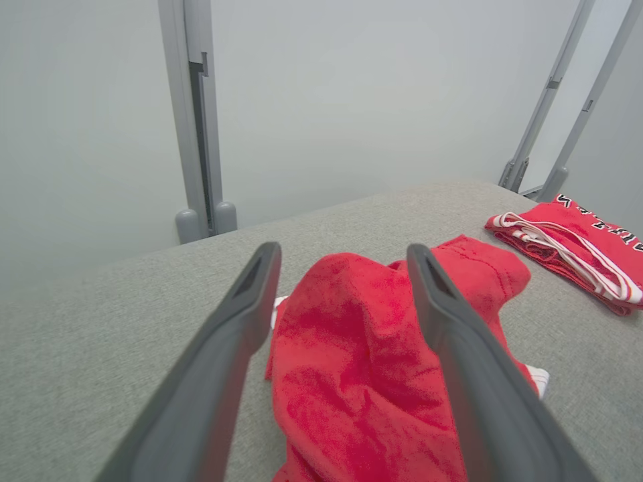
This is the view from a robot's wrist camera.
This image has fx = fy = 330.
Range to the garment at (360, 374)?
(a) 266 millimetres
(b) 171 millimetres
(b) 171 millimetres
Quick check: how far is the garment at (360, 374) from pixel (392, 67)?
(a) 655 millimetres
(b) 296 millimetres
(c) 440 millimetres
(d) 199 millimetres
(a) 655 millimetres
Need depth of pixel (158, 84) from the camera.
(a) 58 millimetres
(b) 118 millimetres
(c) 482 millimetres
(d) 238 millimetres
(c) 482 millimetres
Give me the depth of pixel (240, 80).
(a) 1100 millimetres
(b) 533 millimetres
(b) 533 millimetres
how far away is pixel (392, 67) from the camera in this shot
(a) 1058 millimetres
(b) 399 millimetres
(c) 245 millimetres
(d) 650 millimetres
(d) 650 millimetres
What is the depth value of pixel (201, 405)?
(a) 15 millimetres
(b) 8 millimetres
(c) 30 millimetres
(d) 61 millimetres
(d) 61 millimetres
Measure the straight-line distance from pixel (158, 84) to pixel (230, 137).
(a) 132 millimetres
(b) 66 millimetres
(a) 132 millimetres
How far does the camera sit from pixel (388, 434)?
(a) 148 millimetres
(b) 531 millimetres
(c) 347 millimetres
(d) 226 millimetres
(a) 148 millimetres
